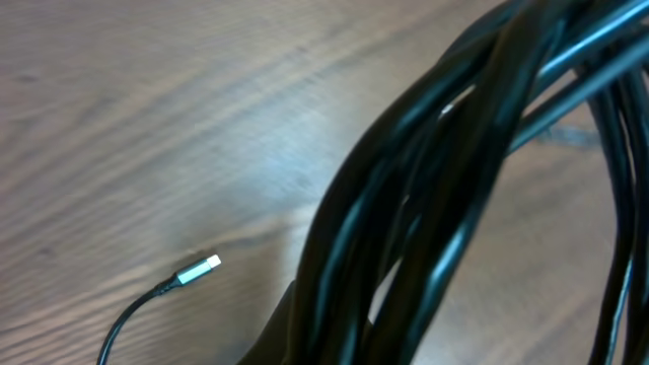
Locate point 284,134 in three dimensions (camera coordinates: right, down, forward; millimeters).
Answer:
(-31, -37, 248)

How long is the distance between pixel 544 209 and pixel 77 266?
14.07 inches

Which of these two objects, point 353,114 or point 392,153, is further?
point 353,114

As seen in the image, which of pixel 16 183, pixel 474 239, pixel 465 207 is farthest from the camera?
pixel 474 239

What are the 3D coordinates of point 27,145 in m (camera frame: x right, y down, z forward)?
(-0.197, -0.025, 0.216)

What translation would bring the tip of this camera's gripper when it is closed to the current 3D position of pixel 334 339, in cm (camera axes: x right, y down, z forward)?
(0.3, -0.5, -3.5)

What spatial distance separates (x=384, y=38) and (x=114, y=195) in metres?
0.238

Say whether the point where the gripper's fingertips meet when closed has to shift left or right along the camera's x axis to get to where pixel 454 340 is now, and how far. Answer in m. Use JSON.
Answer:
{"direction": "right", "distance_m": 0.101}

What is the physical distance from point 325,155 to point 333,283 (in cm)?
19.2

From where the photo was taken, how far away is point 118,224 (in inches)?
8.66

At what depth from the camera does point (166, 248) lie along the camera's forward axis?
22.3cm

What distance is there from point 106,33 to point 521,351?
0.397m

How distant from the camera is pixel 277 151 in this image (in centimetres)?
24.5

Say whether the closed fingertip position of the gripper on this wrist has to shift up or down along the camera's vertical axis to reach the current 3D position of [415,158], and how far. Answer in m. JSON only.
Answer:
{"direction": "up", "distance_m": 0.038}

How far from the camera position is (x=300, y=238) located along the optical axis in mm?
240

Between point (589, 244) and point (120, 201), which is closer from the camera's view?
point (120, 201)

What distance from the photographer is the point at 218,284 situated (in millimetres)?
227

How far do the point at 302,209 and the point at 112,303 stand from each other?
14.0cm

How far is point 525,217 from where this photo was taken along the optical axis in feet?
0.907

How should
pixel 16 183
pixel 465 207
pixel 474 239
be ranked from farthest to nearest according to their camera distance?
pixel 474 239 > pixel 16 183 > pixel 465 207

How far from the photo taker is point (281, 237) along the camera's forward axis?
238 mm

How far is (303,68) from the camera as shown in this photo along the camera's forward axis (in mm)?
257

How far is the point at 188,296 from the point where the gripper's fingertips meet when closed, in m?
0.163

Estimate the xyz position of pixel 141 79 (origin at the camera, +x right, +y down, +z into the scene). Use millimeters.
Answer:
(-132, -74, 234)

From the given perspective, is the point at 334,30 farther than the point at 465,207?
Yes

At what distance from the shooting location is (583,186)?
0.291 metres

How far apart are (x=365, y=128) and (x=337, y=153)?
0.031 meters
